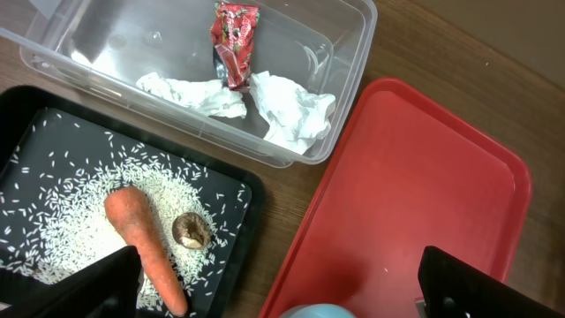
What's the camera depth reading for the surface at (496, 103)?
A) 44.5 cm
B) 74.6 cm
A) 44.5 cm
the depth at the surface at (470, 198)?
A) 67.7 cm
B) 41.1 cm
B) 41.1 cm
Compare the depth of the surface at (514, 286) and the surface at (296, 86). Which is farther?
A) the surface at (296, 86)
B) the surface at (514, 286)
B) the surface at (514, 286)
